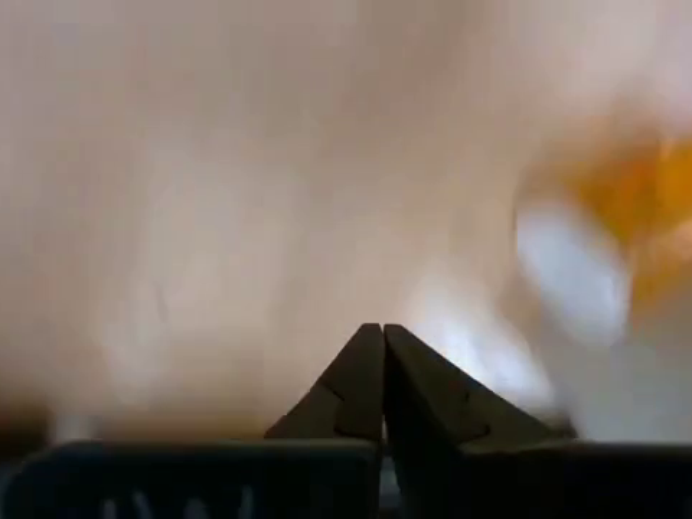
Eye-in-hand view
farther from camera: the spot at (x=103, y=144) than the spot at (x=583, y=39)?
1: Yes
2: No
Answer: 2
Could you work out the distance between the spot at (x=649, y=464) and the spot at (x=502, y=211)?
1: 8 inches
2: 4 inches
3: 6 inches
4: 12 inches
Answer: 3
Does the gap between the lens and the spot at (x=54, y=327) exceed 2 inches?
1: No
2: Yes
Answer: 2
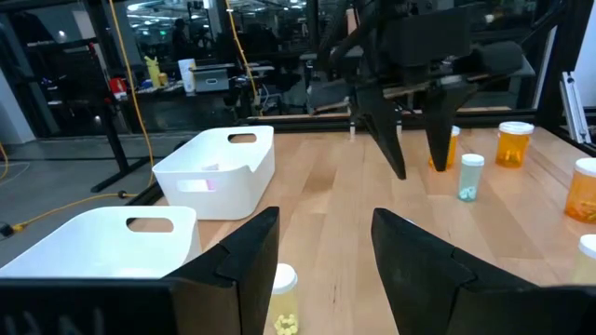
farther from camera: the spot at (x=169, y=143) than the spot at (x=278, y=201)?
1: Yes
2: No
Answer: 1
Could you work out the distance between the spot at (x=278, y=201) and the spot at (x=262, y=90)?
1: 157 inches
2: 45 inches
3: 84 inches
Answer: 3
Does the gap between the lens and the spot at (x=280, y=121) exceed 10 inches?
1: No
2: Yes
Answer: 2
